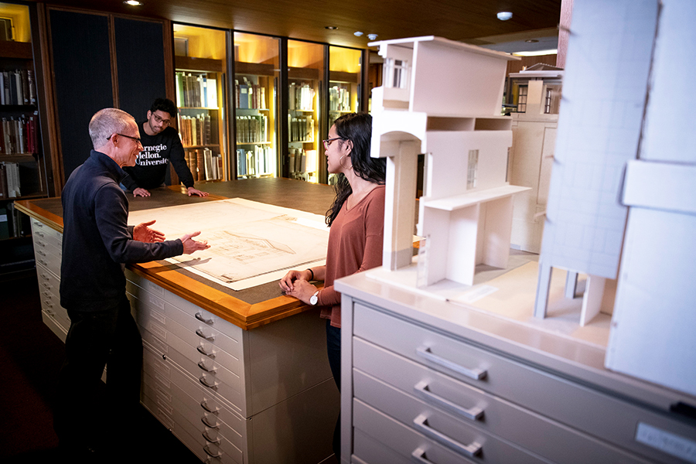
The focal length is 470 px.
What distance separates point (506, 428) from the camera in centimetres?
97

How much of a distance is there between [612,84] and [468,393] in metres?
0.68

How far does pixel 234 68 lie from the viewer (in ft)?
18.3

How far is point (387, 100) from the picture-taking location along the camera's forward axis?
3.91 ft

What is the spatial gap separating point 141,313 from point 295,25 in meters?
4.02

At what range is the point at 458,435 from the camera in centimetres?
106

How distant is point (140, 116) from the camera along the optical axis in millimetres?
5000

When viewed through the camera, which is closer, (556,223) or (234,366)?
(556,223)

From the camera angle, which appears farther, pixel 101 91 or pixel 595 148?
pixel 101 91

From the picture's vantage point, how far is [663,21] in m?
0.74

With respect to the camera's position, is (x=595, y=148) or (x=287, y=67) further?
(x=287, y=67)

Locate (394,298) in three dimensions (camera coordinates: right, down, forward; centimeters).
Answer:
(11, 16, 112)

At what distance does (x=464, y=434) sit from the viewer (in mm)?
1048

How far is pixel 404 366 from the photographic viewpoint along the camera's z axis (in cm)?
113

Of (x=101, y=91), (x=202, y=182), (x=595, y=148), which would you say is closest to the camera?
(x=595, y=148)

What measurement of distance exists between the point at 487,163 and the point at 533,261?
1.19 ft

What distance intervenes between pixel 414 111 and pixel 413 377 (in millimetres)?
633

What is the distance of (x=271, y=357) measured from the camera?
1706 millimetres

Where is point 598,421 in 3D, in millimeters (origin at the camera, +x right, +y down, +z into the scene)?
(449, 340, 839)

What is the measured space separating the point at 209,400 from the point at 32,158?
3956 mm

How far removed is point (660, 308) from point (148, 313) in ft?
6.65

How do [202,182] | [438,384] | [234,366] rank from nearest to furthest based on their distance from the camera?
[438,384] → [234,366] → [202,182]

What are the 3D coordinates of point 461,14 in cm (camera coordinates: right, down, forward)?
(107, -206, 443)
